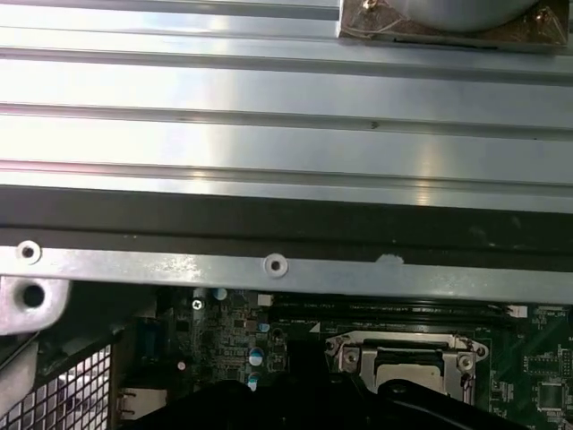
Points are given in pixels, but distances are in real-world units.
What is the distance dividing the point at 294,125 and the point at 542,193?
182mm

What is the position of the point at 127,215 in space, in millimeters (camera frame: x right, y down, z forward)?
(-31, -1, 71)

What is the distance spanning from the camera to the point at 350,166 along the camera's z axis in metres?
0.248

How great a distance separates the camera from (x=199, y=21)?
24.9 centimetres

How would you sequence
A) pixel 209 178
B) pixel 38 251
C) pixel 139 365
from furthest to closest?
pixel 209 178
pixel 139 365
pixel 38 251

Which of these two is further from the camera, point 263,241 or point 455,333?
point 455,333

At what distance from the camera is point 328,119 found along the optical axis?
25.0cm

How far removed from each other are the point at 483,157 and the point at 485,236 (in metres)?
0.209

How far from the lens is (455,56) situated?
0.825 ft

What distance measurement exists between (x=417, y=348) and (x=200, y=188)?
17.3 centimetres

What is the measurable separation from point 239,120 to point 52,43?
141 millimetres

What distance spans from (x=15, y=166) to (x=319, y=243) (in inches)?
10.28

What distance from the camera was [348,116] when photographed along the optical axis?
0.250 meters

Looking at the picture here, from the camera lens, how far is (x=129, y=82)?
0.805 ft

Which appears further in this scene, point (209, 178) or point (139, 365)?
point (209, 178)

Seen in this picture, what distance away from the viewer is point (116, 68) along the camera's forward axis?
246mm

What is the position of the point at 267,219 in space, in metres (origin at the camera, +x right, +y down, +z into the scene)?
(-0.003, 0.000, 0.071)

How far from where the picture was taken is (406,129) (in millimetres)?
251

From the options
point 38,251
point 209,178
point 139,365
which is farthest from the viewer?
point 209,178

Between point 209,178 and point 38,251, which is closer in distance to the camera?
point 38,251

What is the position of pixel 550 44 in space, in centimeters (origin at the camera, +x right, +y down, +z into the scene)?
(18.4, -12.1, 24.3)

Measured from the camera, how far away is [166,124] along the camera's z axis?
0.246 metres
